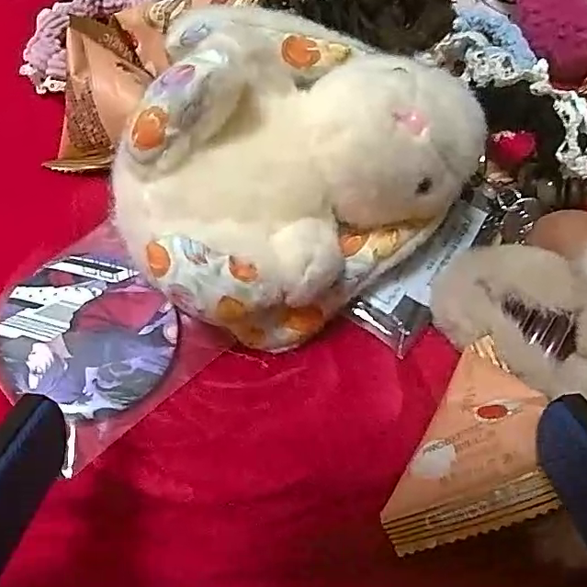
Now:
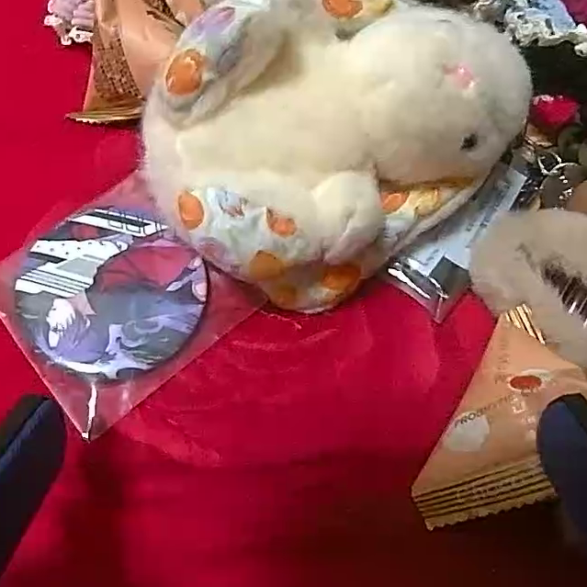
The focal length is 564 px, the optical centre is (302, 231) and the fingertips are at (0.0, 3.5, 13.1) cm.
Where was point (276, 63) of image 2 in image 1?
[236, 116]
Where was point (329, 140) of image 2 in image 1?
[288, 188]
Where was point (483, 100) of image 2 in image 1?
[435, 145]
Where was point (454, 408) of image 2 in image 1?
[420, 438]
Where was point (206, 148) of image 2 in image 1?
[171, 199]
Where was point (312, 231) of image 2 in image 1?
[273, 277]
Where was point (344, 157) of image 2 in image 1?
[303, 204]
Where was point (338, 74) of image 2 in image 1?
[296, 124]
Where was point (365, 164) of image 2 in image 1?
[324, 210]
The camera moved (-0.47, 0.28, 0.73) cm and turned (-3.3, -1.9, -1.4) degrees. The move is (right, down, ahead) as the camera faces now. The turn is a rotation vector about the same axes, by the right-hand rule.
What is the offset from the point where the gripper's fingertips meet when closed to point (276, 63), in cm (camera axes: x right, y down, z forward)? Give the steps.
Match in image 1: (236, 116)
Lens distortion: small
With the camera's turn undone = (236, 116) rotated by (3.3, 1.9, 1.4) degrees = (257, 81)
Disparity in x = 257 - 276 = -19 px
Pixels from centre = 257 - 302 = -45 px
Depth = (focal length * move right - pixels from centre * move ahead) / disparity = (564 * (-0.47) - (-45) * 0.73) / (-19) = (-265.08 - (-32.85)) / (-19) = -232.23 / (-19) = 12.2 cm
Right of the camera ≈ -0.6 cm
Down from the camera ≈ -3.8 cm
From the fingertips = (right, down, depth) - fingertips = (-0.6, -3.8, 12.2) - (0.0, 3.5, 13.1) = (-0.6, -7.3, -0.9) cm
Is that point where the fingertips would close? no
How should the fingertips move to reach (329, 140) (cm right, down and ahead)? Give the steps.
Match in image 1: (288, 188)
Lens distortion: small
With the camera's turn undone = (288, 188) rotated by (3.3, 1.9, 1.4) degrees = (308, 155)
Disparity in x = 308 - 329 = -21 px
Pixels from centre = 308 - 302 = 6 px
Depth = (focal length * move right - pixels from centre * move ahead) / disparity = (564 * (-0.47) - 6 * 0.73) / (-21) = (-265.08 - 4.38) / (-21) = -269.46 / (-21) = 12.8 cm
Right of the camera = (x - centre x) * depth / focal length = (329 - 302) * 12.8 / 564 = 0.6 cm
Down from the camera = (y - centre y) * depth / focal length = (140 - 231) * 12.8 / 564 = -2.1 cm
From the fingertips = (right, down, depth) - fingertips = (0.6, -2.1, 12.8) - (0.0, 3.5, 13.1) = (0.6, -5.6, -0.3) cm
Is that point where the fingertips would close? no
